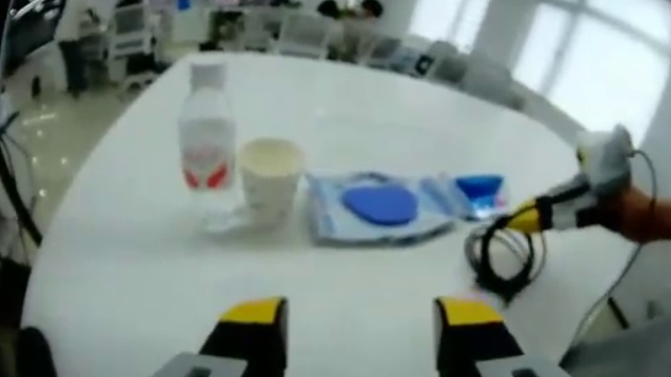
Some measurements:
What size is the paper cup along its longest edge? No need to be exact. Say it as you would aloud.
ninety-two millimetres
